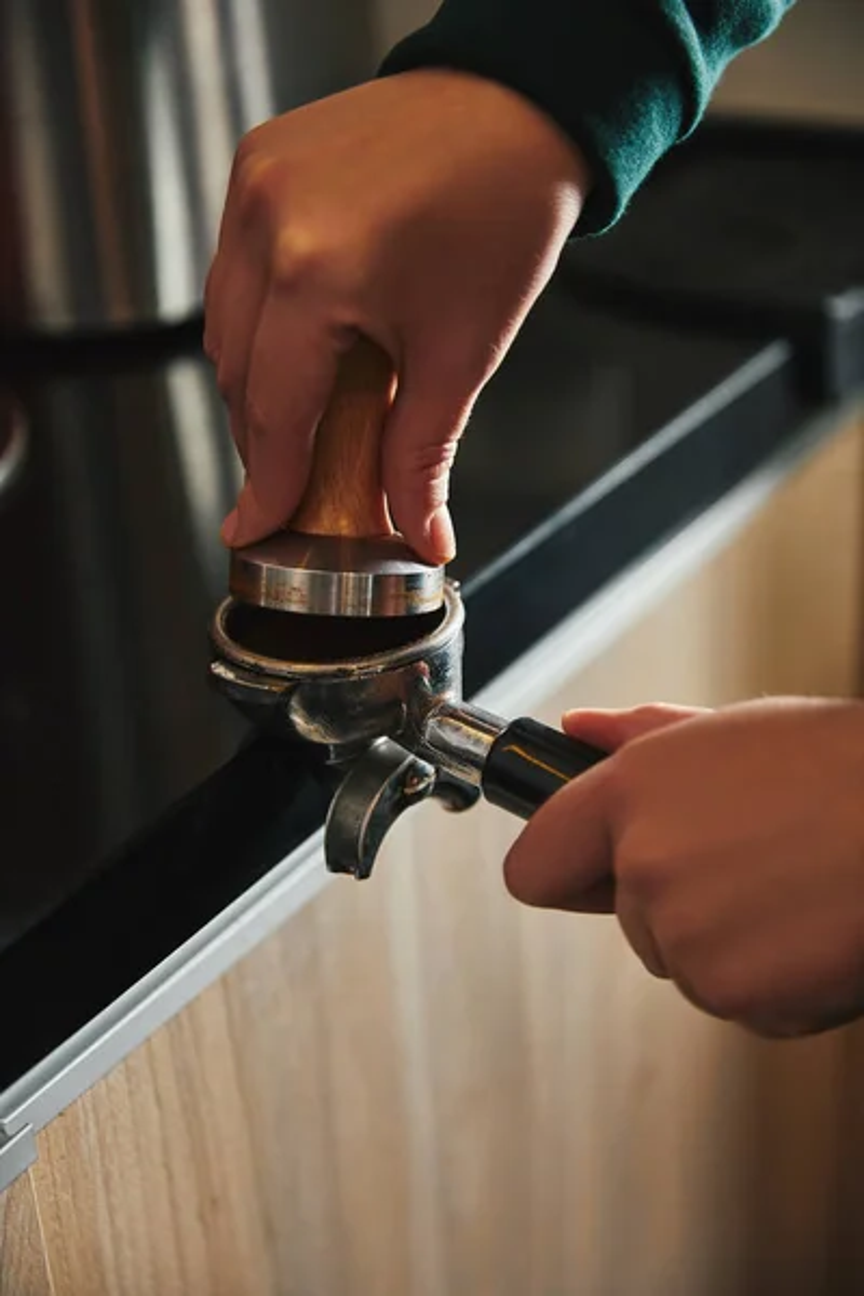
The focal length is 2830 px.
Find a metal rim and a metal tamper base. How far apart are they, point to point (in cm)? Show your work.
Metal rim: pixel (348, 662), depth ~ 77.4 cm
Metal tamper base: pixel (335, 575), depth ~ 75.9 cm
Difference in the image plane ~ 2.3 cm
Depth difference = 77.4 - 75.9 = 1.5 cm
Total distance = sqrt(difference in the image plane**2 + depth difference**2) = sqrt(2.3**2 + 1.5**2) = 2.7 cm
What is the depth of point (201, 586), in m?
0.904
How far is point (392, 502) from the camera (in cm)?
79.0
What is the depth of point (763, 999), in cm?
66.2
